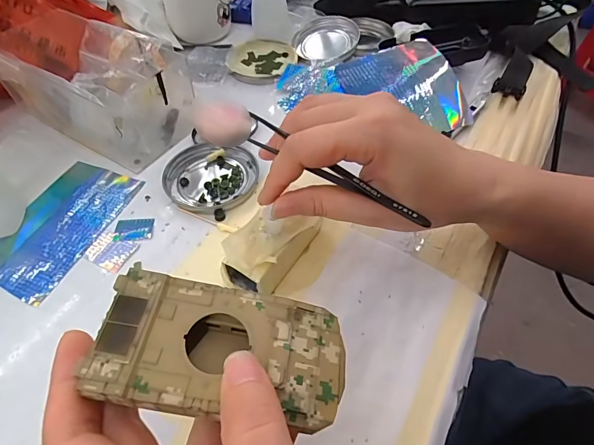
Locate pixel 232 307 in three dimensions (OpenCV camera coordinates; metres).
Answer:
(-0.027, 0.036, 0.162)

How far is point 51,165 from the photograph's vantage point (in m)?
0.349

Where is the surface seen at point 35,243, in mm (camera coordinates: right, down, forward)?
(-200, 16, 292)

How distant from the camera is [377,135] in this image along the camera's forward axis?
0.191 meters

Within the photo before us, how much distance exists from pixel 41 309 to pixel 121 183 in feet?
0.392

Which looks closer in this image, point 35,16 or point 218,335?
point 218,335

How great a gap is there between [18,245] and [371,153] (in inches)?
10.78

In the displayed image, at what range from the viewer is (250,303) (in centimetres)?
16.4

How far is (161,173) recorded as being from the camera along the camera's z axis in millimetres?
331

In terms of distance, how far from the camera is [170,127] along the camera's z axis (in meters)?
0.355

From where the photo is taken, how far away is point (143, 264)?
0.915ft

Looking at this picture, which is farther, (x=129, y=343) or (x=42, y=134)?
(x=42, y=134)

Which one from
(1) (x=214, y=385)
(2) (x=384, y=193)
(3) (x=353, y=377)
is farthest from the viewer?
(3) (x=353, y=377)

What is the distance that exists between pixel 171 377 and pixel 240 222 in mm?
171

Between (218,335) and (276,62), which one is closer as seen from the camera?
(218,335)

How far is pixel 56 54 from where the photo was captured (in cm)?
40.1

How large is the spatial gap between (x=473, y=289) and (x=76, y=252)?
11.38 inches

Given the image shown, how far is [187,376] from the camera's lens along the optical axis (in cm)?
14.1

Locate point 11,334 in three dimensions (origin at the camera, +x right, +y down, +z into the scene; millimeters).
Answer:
(-187, 73, 250)

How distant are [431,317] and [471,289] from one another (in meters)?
0.037

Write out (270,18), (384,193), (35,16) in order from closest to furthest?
(384,193)
(35,16)
(270,18)

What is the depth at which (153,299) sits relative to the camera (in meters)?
0.156

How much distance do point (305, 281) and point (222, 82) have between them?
0.823 feet
